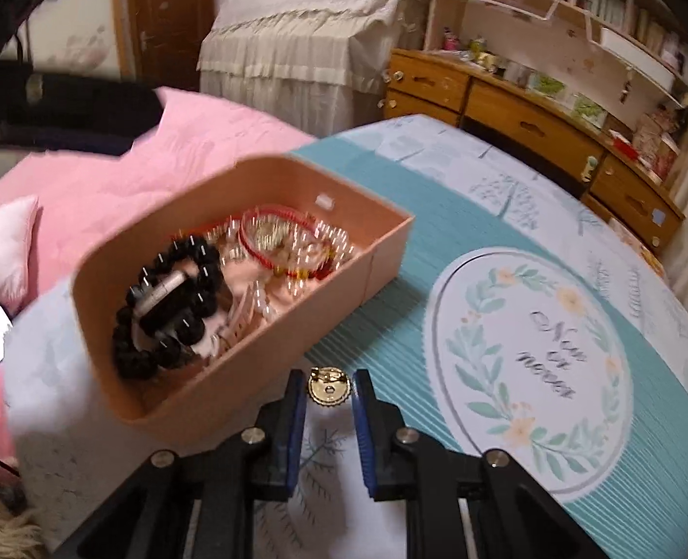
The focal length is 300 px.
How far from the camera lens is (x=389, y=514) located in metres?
0.105

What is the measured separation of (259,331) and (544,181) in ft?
1.453

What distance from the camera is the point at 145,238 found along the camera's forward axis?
0.166m

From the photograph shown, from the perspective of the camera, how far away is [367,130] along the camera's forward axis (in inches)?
14.77

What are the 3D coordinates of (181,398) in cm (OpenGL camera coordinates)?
(-6.0, -4.3, -9.2)

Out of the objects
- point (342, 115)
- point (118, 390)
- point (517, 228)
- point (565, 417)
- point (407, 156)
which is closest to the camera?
point (118, 390)

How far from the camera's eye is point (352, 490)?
0.112 meters

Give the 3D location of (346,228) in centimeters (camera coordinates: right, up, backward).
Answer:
(0.2, 3.5, -20.5)

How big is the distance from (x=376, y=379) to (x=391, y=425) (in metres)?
0.069

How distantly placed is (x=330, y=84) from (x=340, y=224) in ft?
3.783

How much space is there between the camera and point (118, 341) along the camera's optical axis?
0.424 ft

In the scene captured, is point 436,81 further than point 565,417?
Yes

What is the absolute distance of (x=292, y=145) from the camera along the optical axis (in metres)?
0.590

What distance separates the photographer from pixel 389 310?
18.1cm

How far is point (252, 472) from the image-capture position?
63 mm

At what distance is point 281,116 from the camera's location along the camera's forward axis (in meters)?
1.339

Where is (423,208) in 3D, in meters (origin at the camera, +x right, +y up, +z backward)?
(0.072, 0.064, -0.257)

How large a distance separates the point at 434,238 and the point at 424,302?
6.8 cm

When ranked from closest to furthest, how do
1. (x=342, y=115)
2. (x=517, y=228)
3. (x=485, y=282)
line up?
(x=485, y=282) < (x=517, y=228) < (x=342, y=115)

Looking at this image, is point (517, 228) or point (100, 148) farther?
point (517, 228)

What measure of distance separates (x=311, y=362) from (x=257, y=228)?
0.293ft

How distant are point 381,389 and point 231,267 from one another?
4.70 inches
